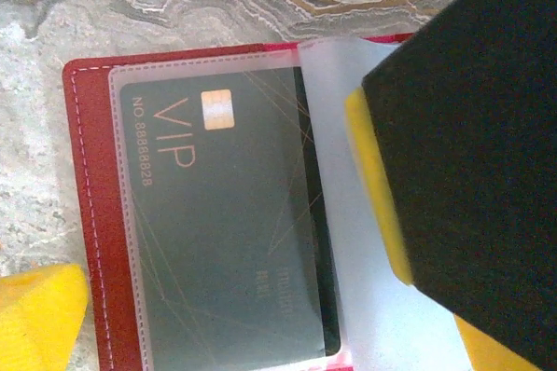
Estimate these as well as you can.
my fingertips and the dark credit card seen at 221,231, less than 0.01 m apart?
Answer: no
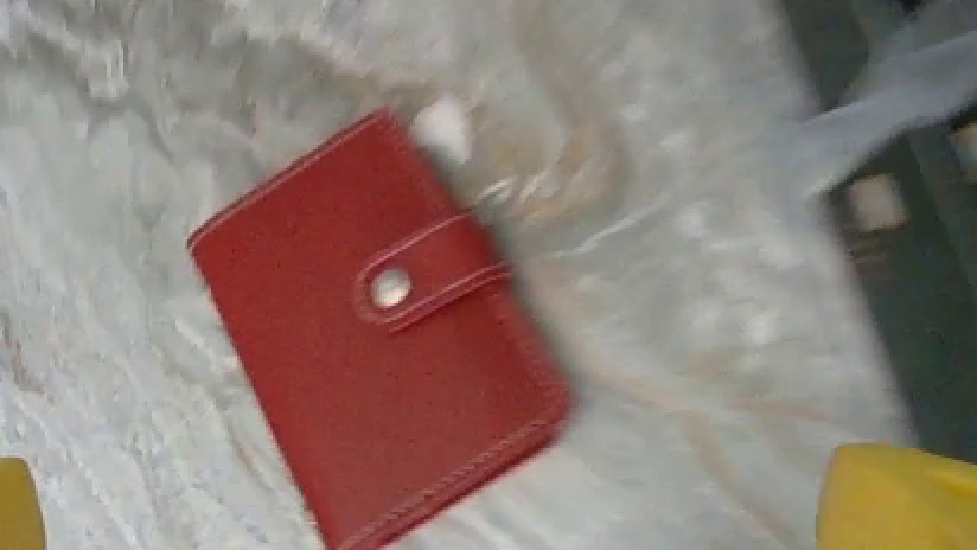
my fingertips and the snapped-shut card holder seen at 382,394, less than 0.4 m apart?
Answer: yes
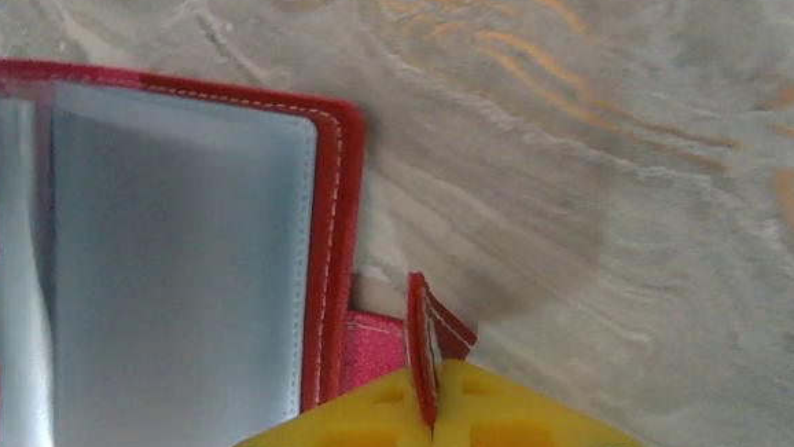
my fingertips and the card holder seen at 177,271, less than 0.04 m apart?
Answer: no
